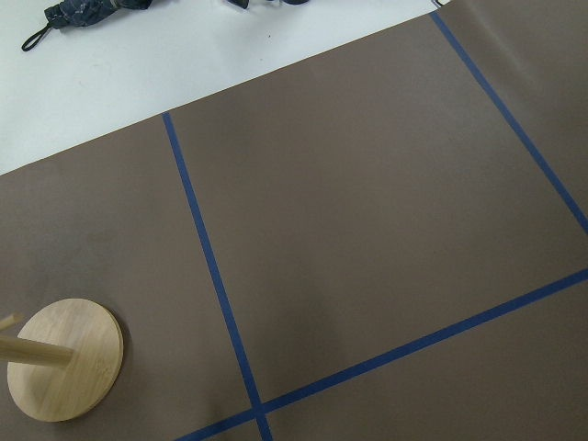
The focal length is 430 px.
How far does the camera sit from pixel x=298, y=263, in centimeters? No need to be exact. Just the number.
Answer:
48
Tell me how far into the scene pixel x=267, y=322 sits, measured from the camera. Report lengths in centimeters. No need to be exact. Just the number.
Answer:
46
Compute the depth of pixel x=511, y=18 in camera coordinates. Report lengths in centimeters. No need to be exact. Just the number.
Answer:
58
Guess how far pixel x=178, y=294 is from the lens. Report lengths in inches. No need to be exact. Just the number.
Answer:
19
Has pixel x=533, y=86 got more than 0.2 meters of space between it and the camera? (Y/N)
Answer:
Y
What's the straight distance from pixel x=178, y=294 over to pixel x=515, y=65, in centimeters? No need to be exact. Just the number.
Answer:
51
